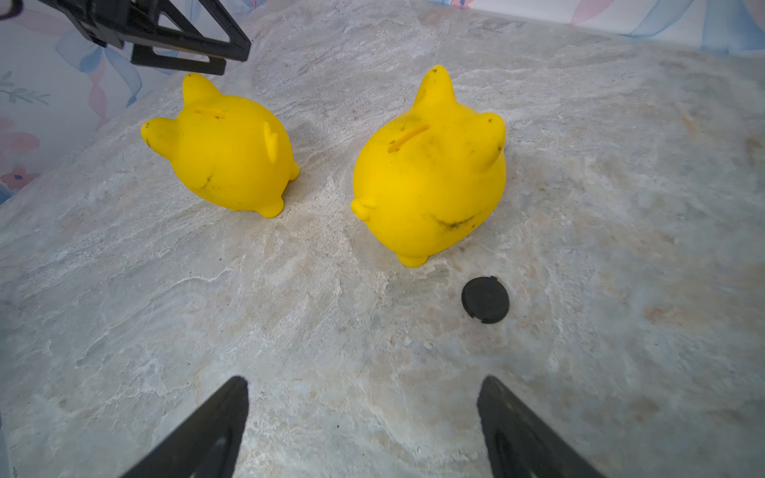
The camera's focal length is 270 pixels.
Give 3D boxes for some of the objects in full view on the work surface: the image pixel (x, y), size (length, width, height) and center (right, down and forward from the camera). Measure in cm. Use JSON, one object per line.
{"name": "yellow piggy bank", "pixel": [426, 179], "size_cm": [9.9, 8.2, 10.9], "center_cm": [3.3, -2.8, 21.0]}

